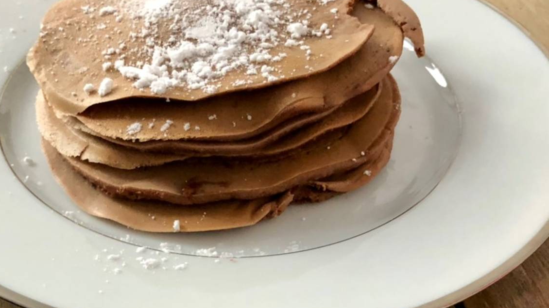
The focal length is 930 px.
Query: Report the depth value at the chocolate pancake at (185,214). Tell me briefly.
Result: It's 0.322 m away.
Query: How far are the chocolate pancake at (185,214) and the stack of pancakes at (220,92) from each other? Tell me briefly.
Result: The distance is about 0.046 m.
